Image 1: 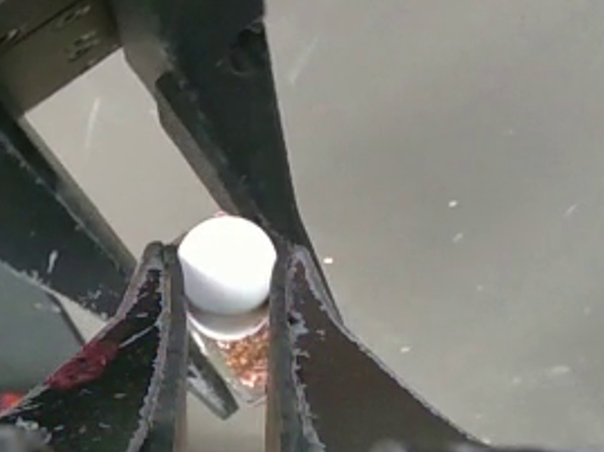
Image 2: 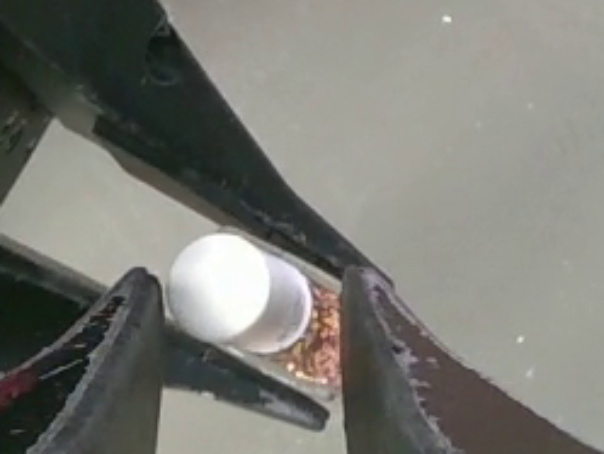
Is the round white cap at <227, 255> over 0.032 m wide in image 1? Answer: No.
